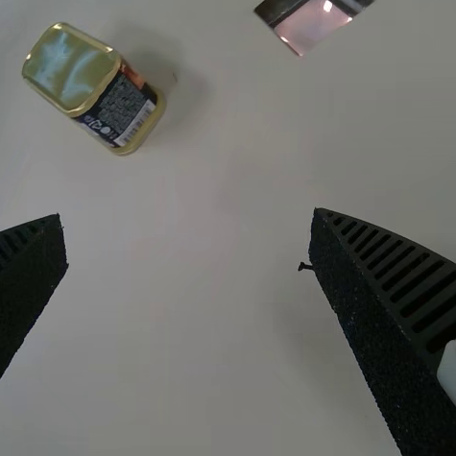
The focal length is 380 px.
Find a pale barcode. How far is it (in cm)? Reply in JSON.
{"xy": [134, 126], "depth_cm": 25.4}
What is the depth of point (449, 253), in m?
0.158
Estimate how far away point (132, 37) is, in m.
0.306
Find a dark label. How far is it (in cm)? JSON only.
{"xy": [110, 109], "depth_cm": 23.4}
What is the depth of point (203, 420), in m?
0.183
